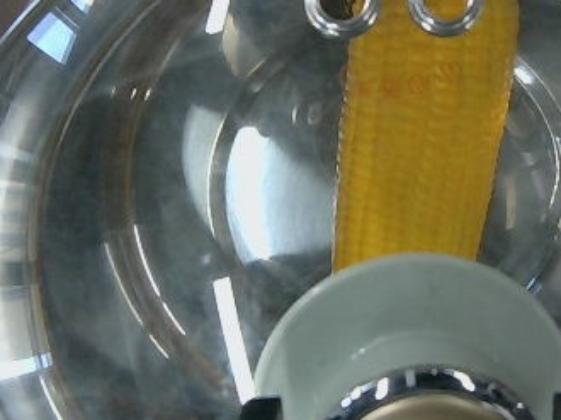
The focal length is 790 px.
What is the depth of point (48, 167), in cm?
20.4
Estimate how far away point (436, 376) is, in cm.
14.6
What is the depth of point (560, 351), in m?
0.17
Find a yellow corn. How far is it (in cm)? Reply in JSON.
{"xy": [427, 97], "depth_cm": 22.4}
